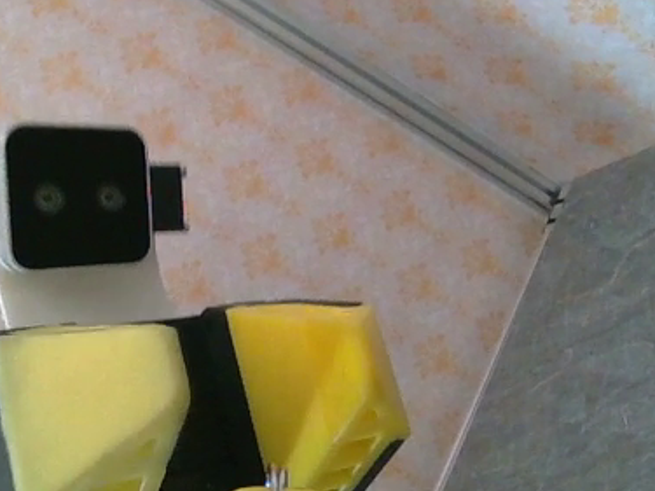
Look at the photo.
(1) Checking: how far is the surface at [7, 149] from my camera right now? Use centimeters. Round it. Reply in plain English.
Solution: Relative to the camera, the surface at [7, 149] sits at a depth of 18 centimeters.
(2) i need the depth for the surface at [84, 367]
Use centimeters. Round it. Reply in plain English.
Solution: The z-distance from the camera to the surface at [84, 367] is 12 centimeters.
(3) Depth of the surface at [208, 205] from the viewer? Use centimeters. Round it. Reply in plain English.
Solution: From where the picture was taken, the surface at [208, 205] is about 80 centimeters away.
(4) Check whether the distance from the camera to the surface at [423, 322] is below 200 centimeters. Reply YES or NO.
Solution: YES
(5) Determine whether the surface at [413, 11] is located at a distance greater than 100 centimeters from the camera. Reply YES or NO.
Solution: NO
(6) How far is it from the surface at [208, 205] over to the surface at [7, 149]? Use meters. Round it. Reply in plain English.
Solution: A string stretched from the surface at [208, 205] to the surface at [7, 149] would measure 0.62 meters.
